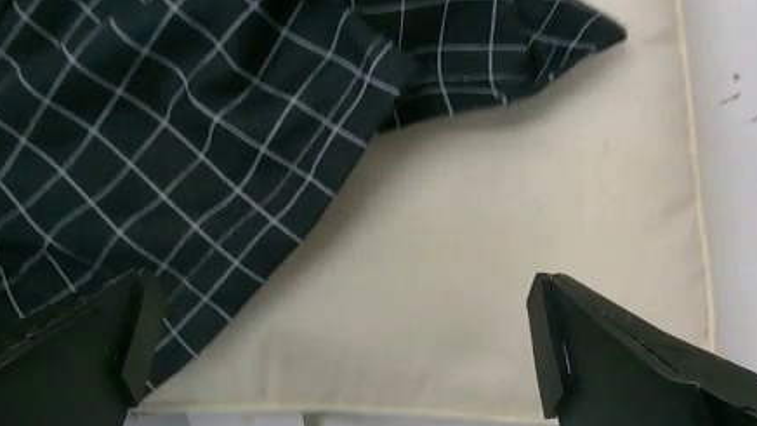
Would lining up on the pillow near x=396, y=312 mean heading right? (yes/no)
yes
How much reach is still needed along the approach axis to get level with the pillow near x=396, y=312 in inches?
around 1.8 inches
